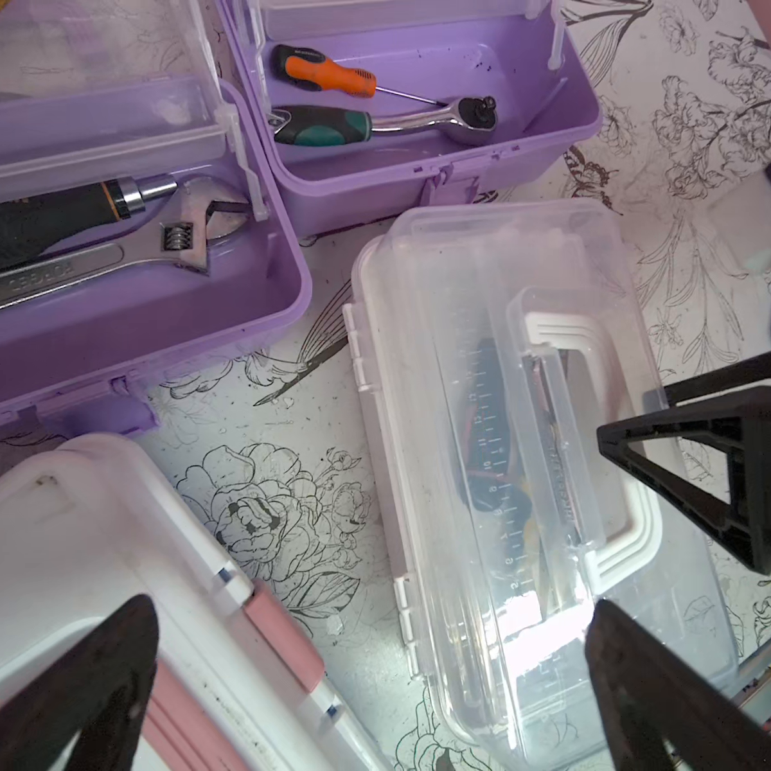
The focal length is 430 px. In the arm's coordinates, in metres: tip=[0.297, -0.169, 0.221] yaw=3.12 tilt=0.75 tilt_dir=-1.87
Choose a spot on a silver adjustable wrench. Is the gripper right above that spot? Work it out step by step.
Silver adjustable wrench: at (31, 286)
Going straight down, the gripper lands at: (299, 535)
Error right in the image ≈ -0.177 m
Error up in the image ≈ 0.146 m
Image right, in the arm's axes = (cos(yaw), sin(yaw)) = (cos(3.12), sin(3.12)) = (-1.000, 0.022)
Image up, in the arm's axes = (-sin(yaw), cos(yaw)) = (-0.022, -1.000)
Move = error right × image right + error up × image up = -0.177 × (-1.000, 0.022) + 0.146 × (-0.022, -1.000) = (0.174, -0.150) m
Goal = tip + move = (0.297, -0.169) + (0.174, -0.150) = (0.471, -0.319) m
Distance to move = √(0.174² + (-0.150)²) = 0.230 m
Lined up (within 0.02 m)? 0.230 ≥ 0.02, so no
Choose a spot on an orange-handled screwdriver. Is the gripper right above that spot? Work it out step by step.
Orange-handled screwdriver: at (325, 67)
Going straight down, the gripper lands at: (299, 535)
Error right in the image ≈ 0.003 m
Error up in the image ≈ 0.329 m
Image right, in the arm's axes = (cos(yaw), sin(yaw)) = (cos(3.12), sin(3.12)) = (-1.000, 0.022)
Image up, in the arm's axes = (-sin(yaw), cos(yaw)) = (-0.022, -1.000)
Move = error right × image right + error up × image up = 0.003 × (-1.000, 0.022) + 0.329 × (-0.022, -1.000) = (-0.010, -0.329) m
Goal = tip + move = (0.297, -0.169) + (-0.010, -0.329) = (0.287, -0.498) m
Distance to move = √((-0.010)² + (-0.329)²) = 0.329 m
Lined up (within 0.02 m)? 0.329 ≥ 0.02, so no
